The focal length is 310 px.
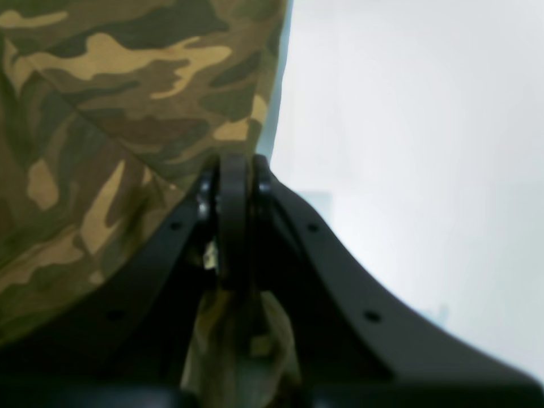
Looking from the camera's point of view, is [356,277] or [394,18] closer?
[356,277]

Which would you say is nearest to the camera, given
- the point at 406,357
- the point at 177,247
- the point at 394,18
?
the point at 406,357

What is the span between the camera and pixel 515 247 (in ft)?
0.563

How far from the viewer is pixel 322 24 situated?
0.500 ft

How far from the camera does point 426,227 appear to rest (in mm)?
169

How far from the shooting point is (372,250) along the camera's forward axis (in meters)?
0.171

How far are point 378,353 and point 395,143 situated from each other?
13.1cm

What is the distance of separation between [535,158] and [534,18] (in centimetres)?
6.5

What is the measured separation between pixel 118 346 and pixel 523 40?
0.205 m

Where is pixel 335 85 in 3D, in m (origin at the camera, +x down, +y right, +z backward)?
(-0.058, 0.031, -0.156)

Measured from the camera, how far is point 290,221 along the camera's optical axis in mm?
84

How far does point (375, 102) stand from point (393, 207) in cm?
5.4

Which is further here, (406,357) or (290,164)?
(290,164)

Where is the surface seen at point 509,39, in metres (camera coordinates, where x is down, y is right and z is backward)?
(-0.078, 0.112, -0.156)

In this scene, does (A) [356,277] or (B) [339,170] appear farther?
(B) [339,170]

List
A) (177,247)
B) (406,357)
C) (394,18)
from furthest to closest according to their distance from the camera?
(394,18), (177,247), (406,357)

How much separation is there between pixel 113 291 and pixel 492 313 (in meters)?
0.197

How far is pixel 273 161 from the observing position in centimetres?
16.0

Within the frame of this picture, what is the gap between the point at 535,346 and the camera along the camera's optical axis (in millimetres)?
184

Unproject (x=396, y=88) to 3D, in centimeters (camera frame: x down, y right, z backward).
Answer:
(-5.7, 6.0, -15.8)

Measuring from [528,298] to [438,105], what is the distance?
115 millimetres

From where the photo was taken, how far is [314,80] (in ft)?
0.510

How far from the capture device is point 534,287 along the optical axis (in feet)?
0.579
